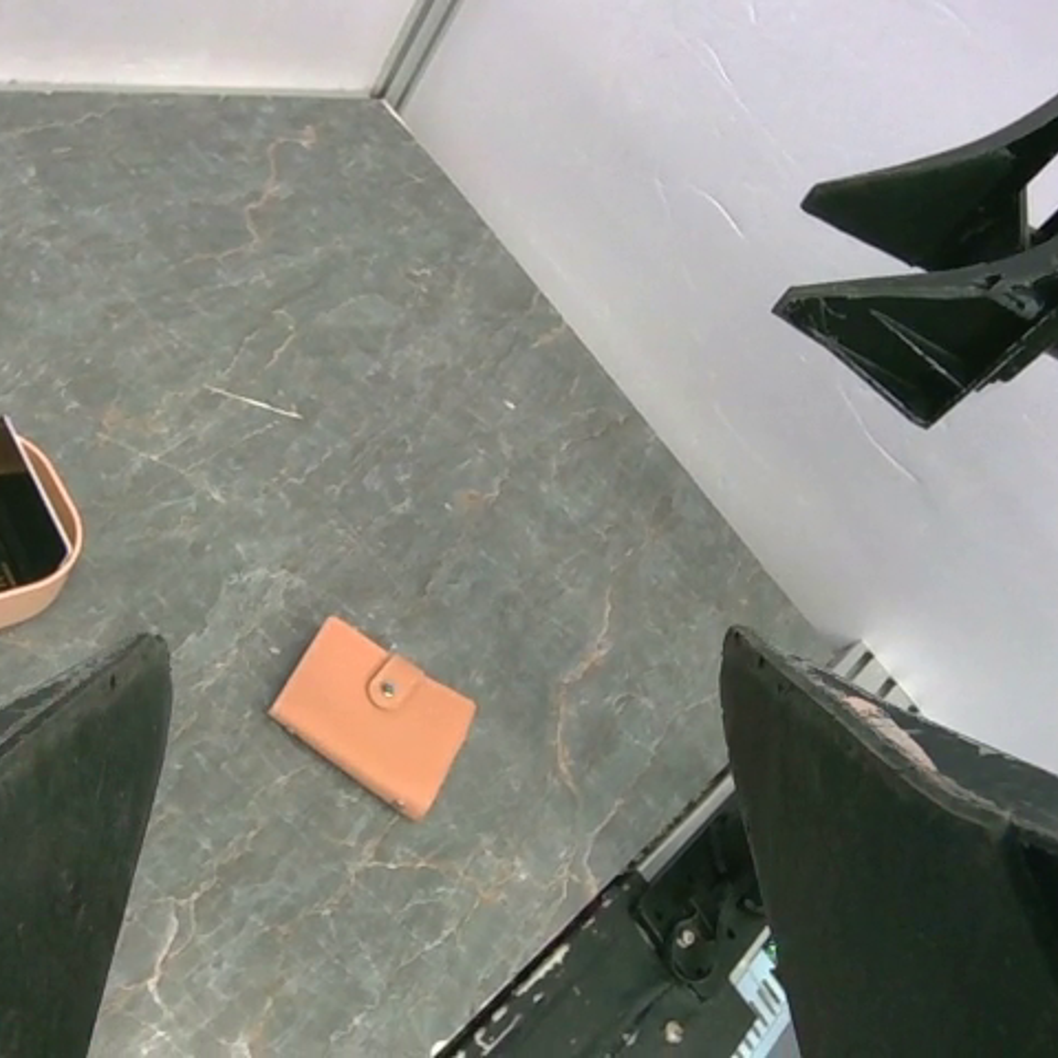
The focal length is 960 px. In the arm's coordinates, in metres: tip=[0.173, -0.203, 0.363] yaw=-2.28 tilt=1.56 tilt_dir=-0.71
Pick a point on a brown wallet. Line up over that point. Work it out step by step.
Brown wallet: at (364, 706)
Spot straight below the gripper: (44, 1053)
Error right in the picture ≈ 0.126 m
Error up in the picture ≈ 0.186 m
Picture right, in the arm's axes = (cos(yaw), sin(yaw)) = (cos(-2.28), sin(-2.28)) = (-0.651, -0.759)
Picture up, in the arm's axes = (-sin(yaw), cos(yaw)) = (0.759, -0.651)
Move = error right × picture right + error up × picture up = 0.126 × (-0.651, -0.759) + 0.186 × (0.759, -0.651) = (0.059, -0.217) m
Goal = tip + move = (0.173, -0.203) + (0.059, -0.217) = (0.232, -0.420) m
Distance to move = √(0.059² + (-0.217)²) = 0.225 m
Lined up to begin with (within 0.02 m)? 0.225 ≥ 0.02, so no
